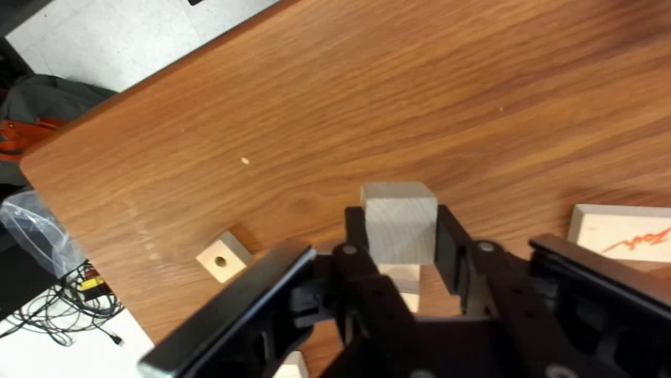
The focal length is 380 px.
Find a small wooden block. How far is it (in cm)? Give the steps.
Pixel: (224, 258)
Opposite edges: (209, 271), (241, 244)
Span in pixels = sqrt((241 - 209)**2 + (271 - 244)**2) = 42 px
Actual span ~ 3.3 cm
Depth = focal length * actual span / span in pixels = 380 * 3.3 / 42 = 29.9 cm
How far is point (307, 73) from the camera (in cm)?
23.6
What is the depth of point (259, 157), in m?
0.265
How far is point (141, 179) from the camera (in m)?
0.290
